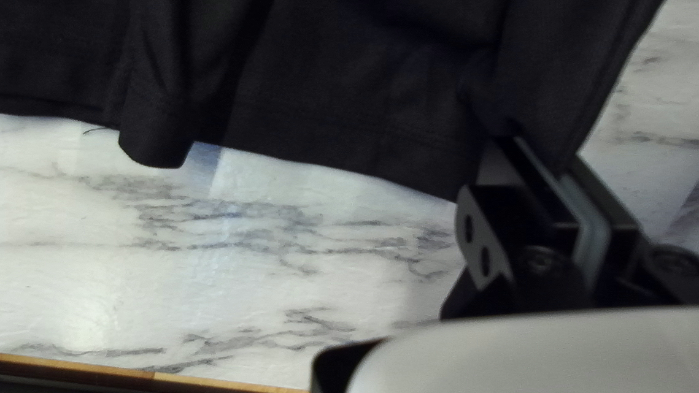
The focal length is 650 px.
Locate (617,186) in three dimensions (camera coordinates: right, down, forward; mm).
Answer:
(117, -5, 307)

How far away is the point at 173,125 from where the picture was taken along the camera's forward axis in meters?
0.20

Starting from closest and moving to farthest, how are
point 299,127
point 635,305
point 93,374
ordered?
point 635,305 → point 299,127 → point 93,374

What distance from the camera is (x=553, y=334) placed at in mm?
82

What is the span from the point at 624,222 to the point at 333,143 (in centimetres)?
14.5

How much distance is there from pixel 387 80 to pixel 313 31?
35mm

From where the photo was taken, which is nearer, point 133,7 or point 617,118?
point 133,7

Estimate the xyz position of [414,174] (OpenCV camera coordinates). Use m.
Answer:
(0.026, -0.009, 0.272)

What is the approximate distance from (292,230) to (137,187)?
0.226 ft

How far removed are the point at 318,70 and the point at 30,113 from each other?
106 millimetres

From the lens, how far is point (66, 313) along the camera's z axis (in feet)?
0.91

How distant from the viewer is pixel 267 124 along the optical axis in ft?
0.81

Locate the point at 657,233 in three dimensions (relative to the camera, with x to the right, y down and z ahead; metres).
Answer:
(0.142, 0.017, 0.326)

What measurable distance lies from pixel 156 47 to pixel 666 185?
23.5cm

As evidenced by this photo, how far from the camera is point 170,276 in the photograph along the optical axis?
27.9 cm

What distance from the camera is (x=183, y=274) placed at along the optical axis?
280mm

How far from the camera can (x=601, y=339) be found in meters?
0.08

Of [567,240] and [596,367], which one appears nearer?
[596,367]

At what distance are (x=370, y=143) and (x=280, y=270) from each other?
0.07m

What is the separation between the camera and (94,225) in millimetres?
258

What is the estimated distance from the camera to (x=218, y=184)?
261mm

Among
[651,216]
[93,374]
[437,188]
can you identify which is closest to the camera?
[437,188]
